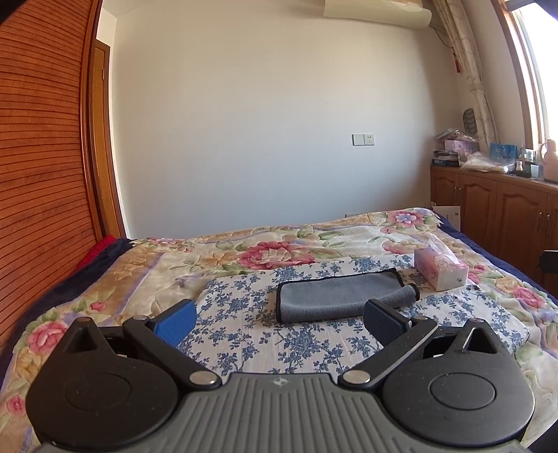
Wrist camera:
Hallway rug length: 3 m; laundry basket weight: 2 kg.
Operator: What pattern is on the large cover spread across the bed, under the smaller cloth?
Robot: Large pink flowers
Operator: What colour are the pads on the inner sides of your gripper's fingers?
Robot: Blue
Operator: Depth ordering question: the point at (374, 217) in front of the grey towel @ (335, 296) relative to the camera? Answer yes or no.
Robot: no
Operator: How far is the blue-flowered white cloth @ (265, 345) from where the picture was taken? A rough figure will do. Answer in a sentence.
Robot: The image puts the blue-flowered white cloth @ (265, 345) at a depth of 432 mm.
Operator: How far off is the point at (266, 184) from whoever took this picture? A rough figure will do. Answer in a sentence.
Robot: From where the picture was taken, the point at (266, 184) is about 1850 mm away.
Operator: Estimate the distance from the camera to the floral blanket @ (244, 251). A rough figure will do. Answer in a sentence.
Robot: The image puts the floral blanket @ (244, 251) at a depth of 980 mm.
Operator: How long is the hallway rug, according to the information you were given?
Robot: The hallway rug is 3 m long.
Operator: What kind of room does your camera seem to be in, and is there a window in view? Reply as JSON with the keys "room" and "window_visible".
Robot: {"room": "bedroom", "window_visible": true}
